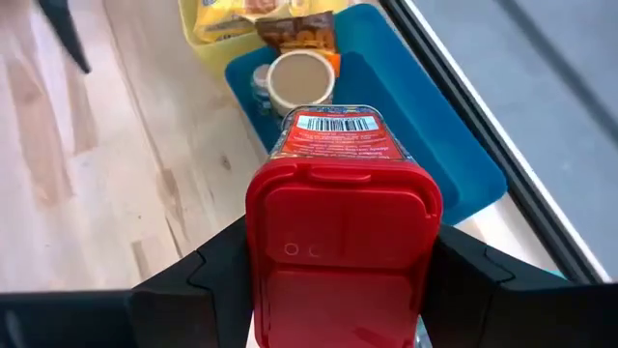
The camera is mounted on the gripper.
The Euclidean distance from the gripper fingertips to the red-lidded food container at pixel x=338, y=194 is 4 centimetres.
